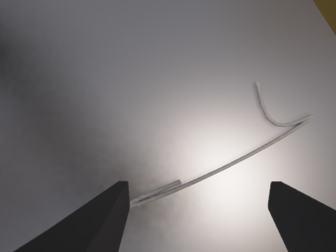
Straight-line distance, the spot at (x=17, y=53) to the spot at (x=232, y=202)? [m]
Close to 0.198 m.
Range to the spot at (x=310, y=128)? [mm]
Looks like 193 mm.
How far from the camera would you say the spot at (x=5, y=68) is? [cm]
It's roughly 17.3 cm from the lens.
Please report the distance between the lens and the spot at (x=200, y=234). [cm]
The spot at (x=200, y=234) sits about 17.1 cm away.
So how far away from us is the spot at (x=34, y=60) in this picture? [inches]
It's roughly 6.9 in from the lens.
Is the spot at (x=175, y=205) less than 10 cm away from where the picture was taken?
No.
